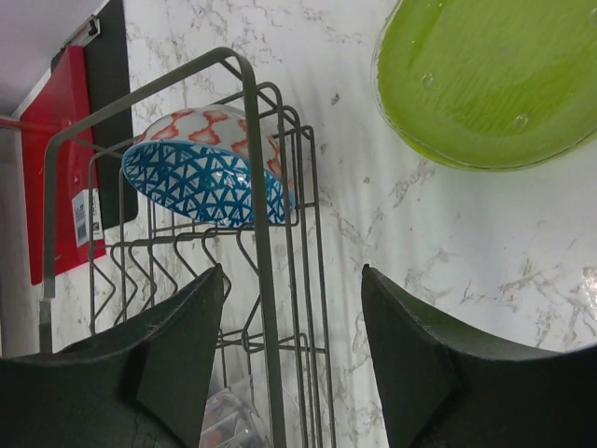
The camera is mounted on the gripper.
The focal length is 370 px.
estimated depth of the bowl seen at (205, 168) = 297 mm.
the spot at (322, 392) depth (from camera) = 291 mm.
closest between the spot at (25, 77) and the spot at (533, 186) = The spot at (533, 186).
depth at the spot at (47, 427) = 49 mm.
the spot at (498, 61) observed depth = 218 mm.
